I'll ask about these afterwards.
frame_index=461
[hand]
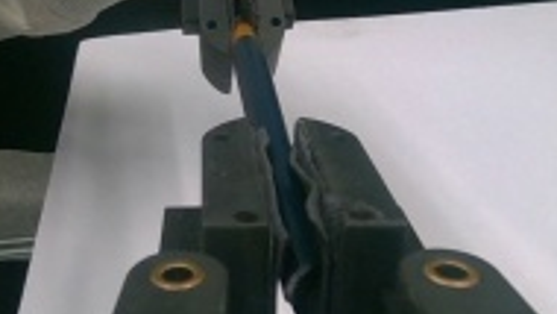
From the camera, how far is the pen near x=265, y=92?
5.4 inches
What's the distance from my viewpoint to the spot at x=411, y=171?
13.7 inches
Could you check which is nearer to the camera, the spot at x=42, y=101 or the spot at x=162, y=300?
the spot at x=162, y=300
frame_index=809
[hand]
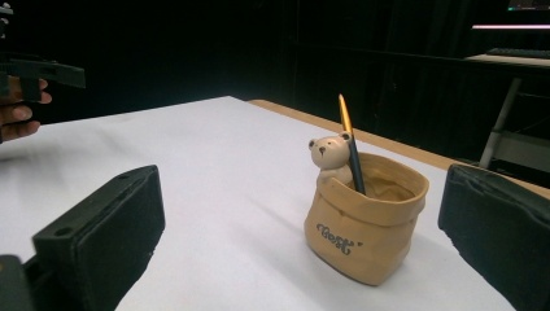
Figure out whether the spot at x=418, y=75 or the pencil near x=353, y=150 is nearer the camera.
the pencil near x=353, y=150
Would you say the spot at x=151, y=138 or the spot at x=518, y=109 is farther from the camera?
the spot at x=518, y=109
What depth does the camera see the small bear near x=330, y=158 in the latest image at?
7.8 inches
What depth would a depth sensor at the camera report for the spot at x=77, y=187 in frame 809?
12.5 inches
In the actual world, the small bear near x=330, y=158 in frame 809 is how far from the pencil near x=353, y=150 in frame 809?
1.0 inches
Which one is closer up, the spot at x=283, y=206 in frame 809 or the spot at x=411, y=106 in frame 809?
the spot at x=283, y=206 in frame 809
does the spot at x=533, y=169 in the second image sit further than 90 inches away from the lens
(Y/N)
N
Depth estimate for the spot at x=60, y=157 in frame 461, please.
14.0 inches
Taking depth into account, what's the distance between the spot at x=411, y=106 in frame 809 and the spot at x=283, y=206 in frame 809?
67.4 inches
